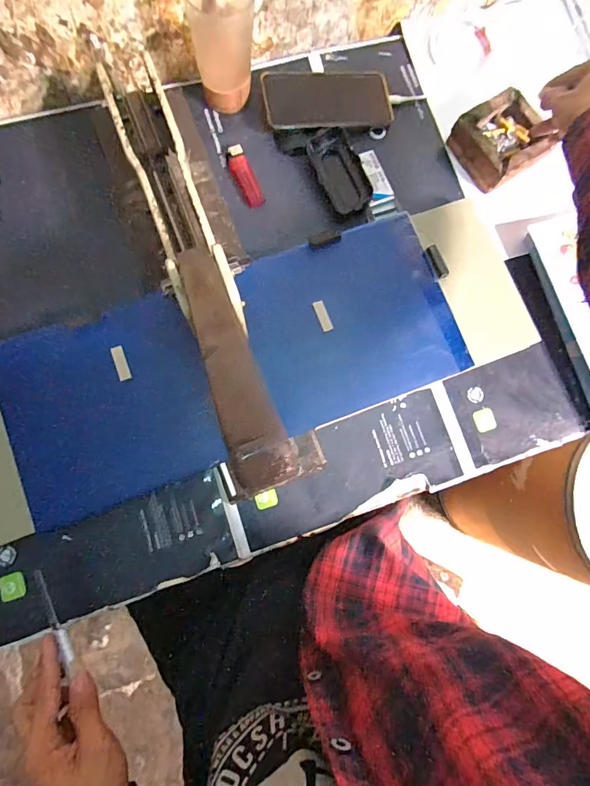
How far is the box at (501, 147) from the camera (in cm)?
50.7
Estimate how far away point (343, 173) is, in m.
0.486
